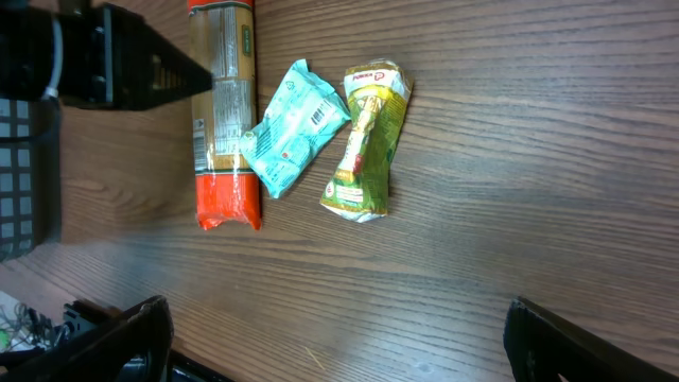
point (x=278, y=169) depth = 34.9 cm.
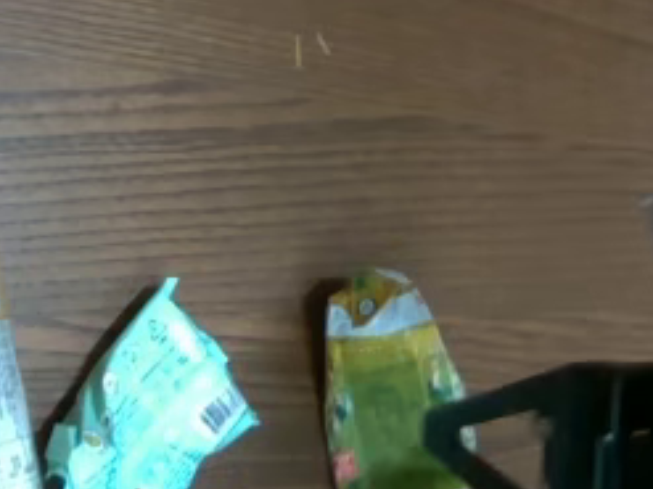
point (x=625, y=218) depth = 65.0 cm.
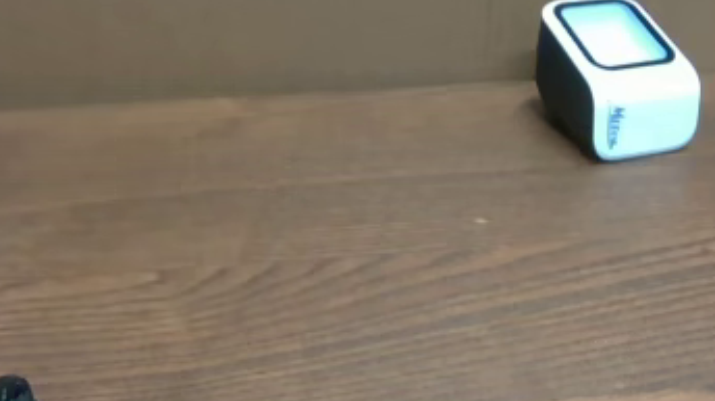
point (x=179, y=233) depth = 43.6 cm.
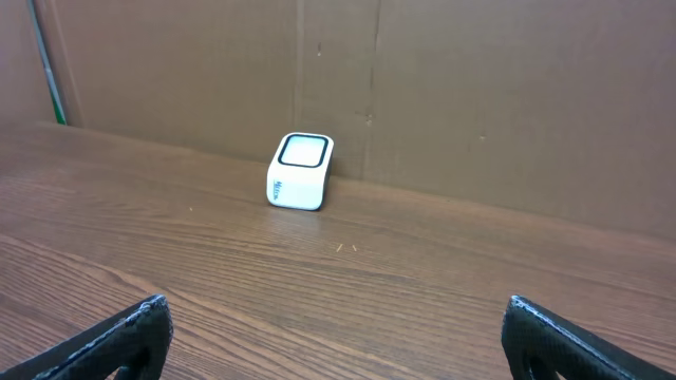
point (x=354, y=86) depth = 60.4 cm.
